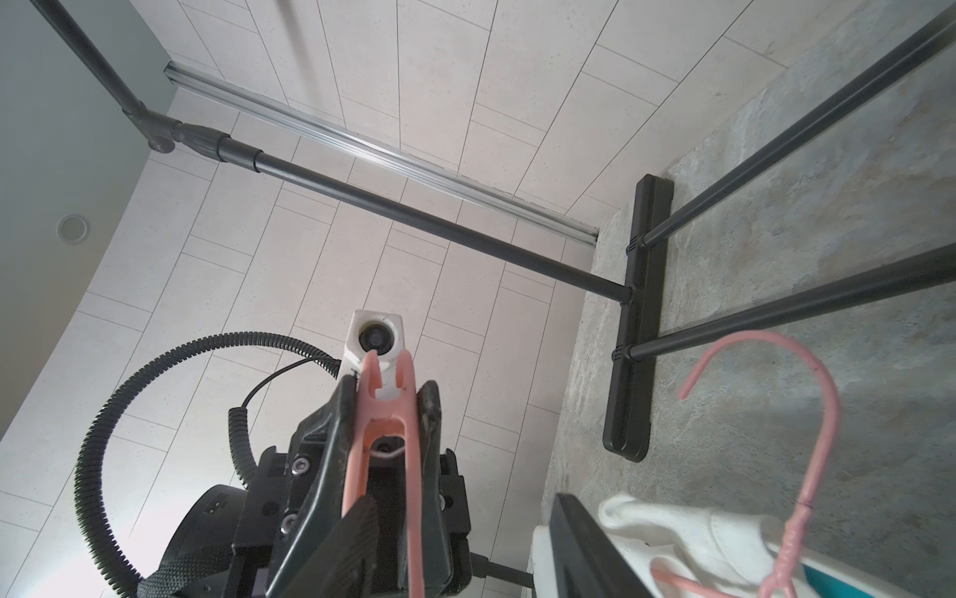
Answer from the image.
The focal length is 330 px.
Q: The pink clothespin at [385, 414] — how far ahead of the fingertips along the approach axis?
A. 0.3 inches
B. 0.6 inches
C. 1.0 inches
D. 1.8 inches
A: C
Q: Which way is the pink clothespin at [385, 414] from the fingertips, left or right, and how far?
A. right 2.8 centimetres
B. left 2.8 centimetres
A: B
